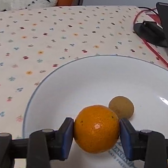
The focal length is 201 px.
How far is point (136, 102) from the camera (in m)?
0.23
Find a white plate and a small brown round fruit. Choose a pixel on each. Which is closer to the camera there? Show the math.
White plate: pixel (89, 81), depth ≈ 22.6 cm
Small brown round fruit: pixel (122, 107), depth ≈ 20.4 cm
Compare the depths: 20.4 < 22.6
Answer: small brown round fruit
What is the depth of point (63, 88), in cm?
20.4
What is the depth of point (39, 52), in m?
0.28
